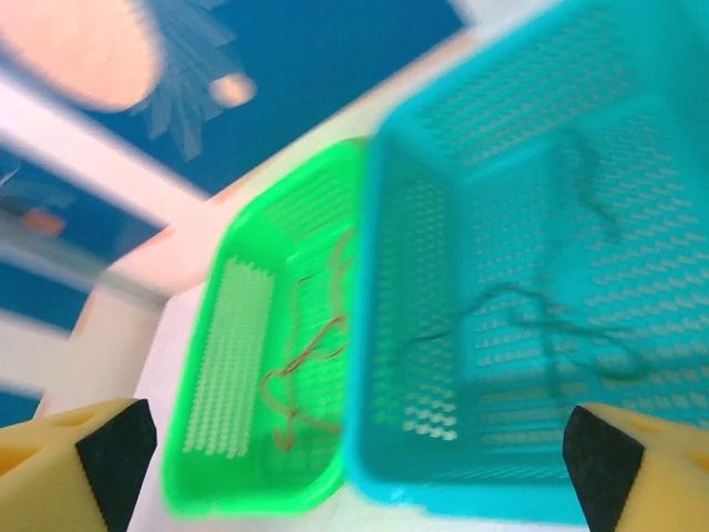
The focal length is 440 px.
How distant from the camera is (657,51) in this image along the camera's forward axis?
31.8cm

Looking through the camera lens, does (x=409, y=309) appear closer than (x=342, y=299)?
Yes

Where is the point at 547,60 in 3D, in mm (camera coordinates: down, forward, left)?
(-171, 360, -163)

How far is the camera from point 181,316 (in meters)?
0.82

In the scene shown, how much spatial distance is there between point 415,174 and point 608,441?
0.38 metres

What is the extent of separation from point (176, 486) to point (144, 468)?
0.39 metres

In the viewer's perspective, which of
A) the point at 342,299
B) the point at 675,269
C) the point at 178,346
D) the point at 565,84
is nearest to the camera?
the point at 675,269

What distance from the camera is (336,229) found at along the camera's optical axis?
57.5cm

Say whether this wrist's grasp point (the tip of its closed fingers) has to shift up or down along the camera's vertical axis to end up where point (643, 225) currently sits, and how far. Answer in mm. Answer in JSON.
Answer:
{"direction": "up", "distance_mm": 63}

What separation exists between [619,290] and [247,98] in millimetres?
389

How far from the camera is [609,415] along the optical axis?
82mm

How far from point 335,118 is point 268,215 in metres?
0.17

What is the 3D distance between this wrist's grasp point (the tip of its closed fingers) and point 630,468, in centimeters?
5.0

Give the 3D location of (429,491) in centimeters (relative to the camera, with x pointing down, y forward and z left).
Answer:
(12.0, 22.9, -4.1)

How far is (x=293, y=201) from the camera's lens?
0.56m

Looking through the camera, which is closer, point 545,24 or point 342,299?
point 545,24

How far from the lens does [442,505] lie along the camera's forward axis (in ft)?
0.73

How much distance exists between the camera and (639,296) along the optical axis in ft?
0.97

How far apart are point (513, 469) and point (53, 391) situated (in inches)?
31.72

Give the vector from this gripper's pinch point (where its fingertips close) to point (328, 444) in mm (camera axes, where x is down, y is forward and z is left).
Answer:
(142, 331, 25)

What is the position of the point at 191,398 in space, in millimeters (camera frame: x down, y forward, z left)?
(145, 476, 177)

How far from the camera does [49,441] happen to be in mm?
71

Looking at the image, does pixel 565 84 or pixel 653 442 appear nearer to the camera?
pixel 653 442

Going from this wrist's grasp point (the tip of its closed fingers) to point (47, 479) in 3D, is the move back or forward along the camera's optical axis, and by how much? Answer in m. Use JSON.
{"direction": "back", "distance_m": 0.030}

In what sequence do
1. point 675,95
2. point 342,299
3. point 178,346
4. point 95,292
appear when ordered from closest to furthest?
point 675,95 → point 342,299 → point 178,346 → point 95,292

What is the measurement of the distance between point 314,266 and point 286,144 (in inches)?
6.36

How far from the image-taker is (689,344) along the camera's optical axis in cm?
26.5
